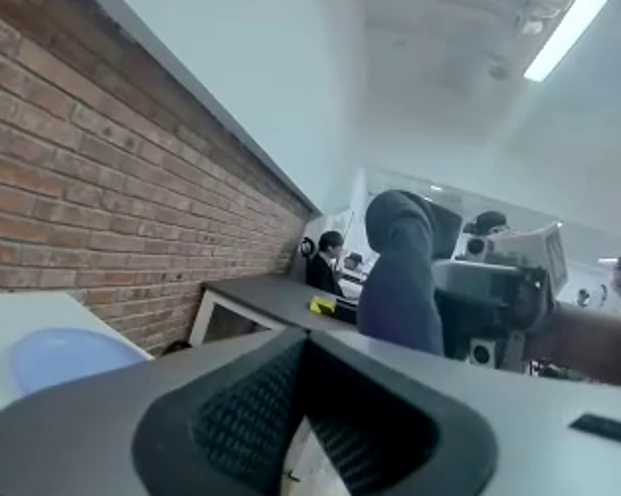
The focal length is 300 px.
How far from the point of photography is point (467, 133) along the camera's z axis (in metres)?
2.90

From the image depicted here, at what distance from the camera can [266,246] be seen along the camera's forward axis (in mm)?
2154

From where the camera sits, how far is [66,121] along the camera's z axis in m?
0.52

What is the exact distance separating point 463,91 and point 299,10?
2452 mm

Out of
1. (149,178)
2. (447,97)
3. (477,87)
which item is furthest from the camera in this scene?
(447,97)

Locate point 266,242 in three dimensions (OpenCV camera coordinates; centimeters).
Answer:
(-31.7, -3.9, 212.6)

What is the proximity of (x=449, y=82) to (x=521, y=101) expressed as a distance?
0.95 meters

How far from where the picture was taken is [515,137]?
9.075 ft

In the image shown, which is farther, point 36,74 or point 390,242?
point 36,74

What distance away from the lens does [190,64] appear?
0.64 meters

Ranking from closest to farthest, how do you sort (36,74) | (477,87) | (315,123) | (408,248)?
(408,248) → (36,74) → (315,123) → (477,87)

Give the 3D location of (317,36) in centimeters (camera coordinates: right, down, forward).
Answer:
(4.1, -110.3, 131.9)

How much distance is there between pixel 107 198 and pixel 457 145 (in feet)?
10.72

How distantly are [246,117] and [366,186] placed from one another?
10.007 ft

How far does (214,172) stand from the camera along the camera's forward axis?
1.19 metres

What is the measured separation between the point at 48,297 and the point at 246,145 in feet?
3.13

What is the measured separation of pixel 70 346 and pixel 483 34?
2.92 metres

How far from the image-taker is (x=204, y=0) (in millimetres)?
569

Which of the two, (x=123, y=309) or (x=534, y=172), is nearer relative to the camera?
(x=123, y=309)

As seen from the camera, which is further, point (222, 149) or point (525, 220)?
point (525, 220)

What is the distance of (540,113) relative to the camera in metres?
2.64

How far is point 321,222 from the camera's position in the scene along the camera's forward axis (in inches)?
124.76

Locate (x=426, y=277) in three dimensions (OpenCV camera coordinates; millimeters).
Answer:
(76, 21, 194)
